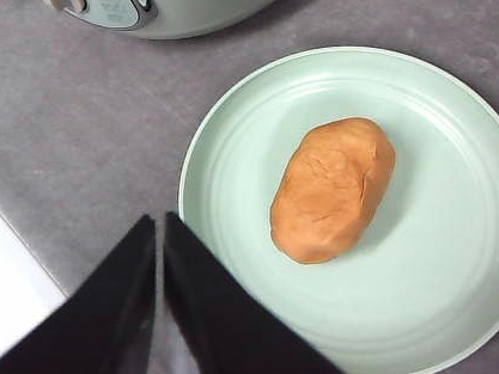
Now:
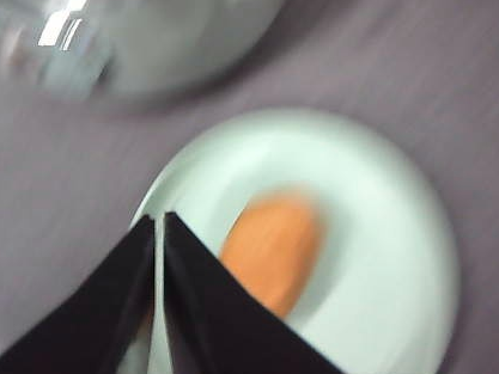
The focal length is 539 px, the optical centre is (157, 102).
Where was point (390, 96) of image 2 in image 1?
[464, 16]
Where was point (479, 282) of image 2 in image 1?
out of view
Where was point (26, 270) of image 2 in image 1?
[80, 209]
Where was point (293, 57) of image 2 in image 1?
out of view
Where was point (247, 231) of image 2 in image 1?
[307, 164]
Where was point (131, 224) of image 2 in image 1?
[182, 161]
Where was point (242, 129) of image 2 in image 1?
[298, 59]
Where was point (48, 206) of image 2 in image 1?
[97, 145]
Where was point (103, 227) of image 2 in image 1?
[154, 165]
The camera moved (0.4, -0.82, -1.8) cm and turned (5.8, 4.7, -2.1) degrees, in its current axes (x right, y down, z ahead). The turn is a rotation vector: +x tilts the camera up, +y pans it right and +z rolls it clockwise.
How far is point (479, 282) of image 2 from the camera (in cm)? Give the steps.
Match in image 1: out of view, so can't triangulate
Depth by eye ≈ 33.7 cm
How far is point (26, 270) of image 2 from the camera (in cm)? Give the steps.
Match in image 1: (80, 209)
Lens distortion: small
Without the rotation = (80, 209) rotated by (-5.8, -4.7, 2.1) degrees = (27, 265)
Parallax in y = 265 − 270 = -5 px, too small to triangulate
Depth by eye ≈ 40.0 cm
